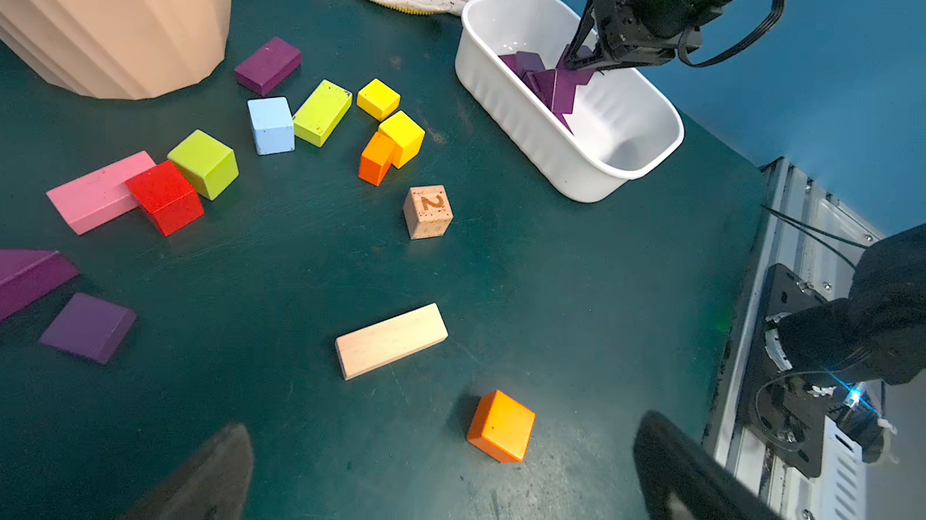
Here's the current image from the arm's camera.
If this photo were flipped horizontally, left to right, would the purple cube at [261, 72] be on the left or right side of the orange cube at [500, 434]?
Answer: right
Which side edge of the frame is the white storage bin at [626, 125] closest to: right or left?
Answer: right
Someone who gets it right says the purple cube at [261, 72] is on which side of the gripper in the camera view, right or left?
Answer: left
